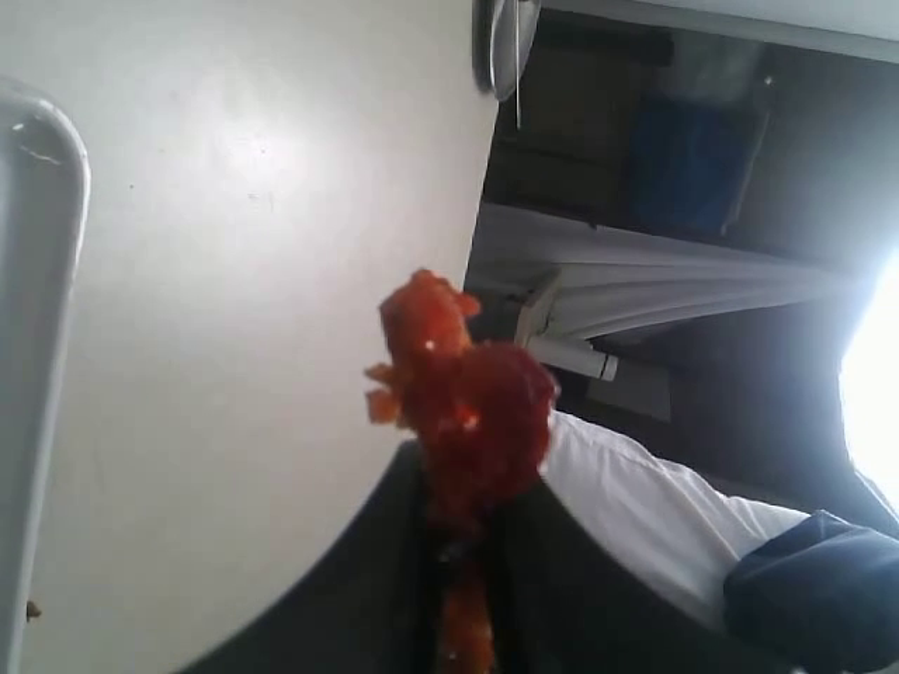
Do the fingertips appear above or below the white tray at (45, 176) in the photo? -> below
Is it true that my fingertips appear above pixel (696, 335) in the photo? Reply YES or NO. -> NO
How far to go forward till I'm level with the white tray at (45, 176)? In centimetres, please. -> 11.2 cm
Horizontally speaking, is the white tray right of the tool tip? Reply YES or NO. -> NO
